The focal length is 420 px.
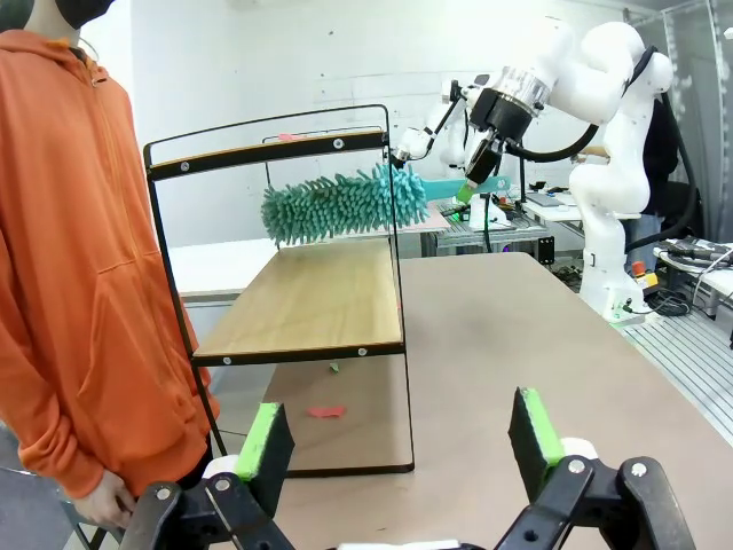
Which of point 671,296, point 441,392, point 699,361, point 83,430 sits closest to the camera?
point 83,430

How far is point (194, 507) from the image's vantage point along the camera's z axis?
0.09 meters

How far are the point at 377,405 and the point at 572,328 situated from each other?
0.39 meters

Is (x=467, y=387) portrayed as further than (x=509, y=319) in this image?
No

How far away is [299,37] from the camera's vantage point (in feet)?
10.59

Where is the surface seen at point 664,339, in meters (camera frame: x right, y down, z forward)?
(0.735, 0.144, 0.831)

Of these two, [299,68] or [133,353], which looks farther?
[299,68]

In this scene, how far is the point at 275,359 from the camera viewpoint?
36.7 cm

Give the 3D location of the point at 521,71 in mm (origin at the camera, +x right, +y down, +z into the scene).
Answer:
(238, -322, 551)

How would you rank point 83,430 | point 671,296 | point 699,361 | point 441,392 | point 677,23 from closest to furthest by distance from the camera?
point 83,430
point 441,392
point 699,361
point 671,296
point 677,23

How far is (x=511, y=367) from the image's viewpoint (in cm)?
58.9

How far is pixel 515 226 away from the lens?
2071 mm

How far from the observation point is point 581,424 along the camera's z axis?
44.2cm

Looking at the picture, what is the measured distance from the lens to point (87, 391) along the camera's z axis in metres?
0.41

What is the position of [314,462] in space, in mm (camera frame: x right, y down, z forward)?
(-60, 206, 441)

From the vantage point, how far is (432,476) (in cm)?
40.3

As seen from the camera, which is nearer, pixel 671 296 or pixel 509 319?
pixel 509 319

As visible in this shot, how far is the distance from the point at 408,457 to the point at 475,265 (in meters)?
0.71

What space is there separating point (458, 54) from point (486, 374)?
3.56 m

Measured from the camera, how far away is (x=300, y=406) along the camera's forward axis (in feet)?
1.81

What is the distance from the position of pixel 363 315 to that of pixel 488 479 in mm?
218

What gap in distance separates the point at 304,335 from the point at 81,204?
31.1cm

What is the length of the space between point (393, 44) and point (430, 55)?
1.128 ft
